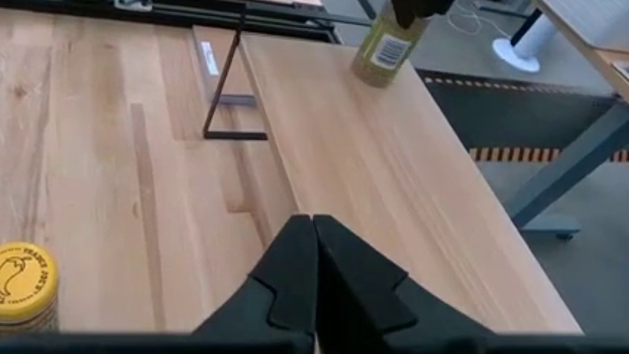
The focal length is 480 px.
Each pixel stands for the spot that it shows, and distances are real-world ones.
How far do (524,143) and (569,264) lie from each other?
2.237 feet

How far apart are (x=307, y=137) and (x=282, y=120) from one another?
0.026 m

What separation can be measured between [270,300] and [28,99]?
54.2 cm

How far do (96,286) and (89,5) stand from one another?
0.404m

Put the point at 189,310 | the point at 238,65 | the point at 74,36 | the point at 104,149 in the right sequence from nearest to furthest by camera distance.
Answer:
the point at 189,310
the point at 104,149
the point at 74,36
the point at 238,65

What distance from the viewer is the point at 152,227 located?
46.1 centimetres

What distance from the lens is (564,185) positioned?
165.9cm

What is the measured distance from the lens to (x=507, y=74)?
9.323 ft

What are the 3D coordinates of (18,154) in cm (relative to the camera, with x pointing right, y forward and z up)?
(-29.7, 45.2, 2.3)

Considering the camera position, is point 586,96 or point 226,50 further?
point 586,96

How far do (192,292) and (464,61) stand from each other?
2623 mm

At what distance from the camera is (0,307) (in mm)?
269

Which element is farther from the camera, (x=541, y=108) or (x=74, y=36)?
(x=541, y=108)

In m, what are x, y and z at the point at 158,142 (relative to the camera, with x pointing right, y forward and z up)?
(-0.178, 0.530, 0.040)

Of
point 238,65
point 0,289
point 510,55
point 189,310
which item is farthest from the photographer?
point 510,55

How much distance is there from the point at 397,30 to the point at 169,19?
1.230 ft

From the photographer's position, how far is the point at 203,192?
51.1cm

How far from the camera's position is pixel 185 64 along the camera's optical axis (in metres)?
0.633

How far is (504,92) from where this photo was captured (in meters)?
2.691

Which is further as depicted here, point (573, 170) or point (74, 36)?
point (573, 170)

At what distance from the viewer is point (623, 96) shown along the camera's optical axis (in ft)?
3.422

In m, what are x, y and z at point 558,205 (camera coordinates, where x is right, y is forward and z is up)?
(1.052, 2.195, -0.121)

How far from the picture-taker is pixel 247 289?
0.228 feet
